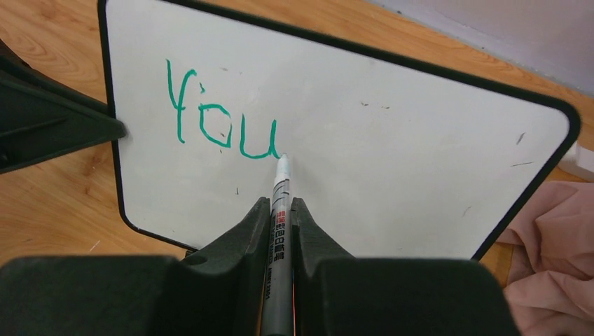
From the camera's viewpoint, the closer of the spot at pixel (x=266, y=57) and the spot at pixel (x=447, y=283) is the spot at pixel (x=447, y=283).
The estimated distance from the marker @ (x=282, y=183) to the spot at pixel (x=266, y=57) is 7.9 cm.
The straight-line distance between the spot at pixel (x=224, y=242) and the spot at pixel (x=419, y=138) is 14.3 cm.
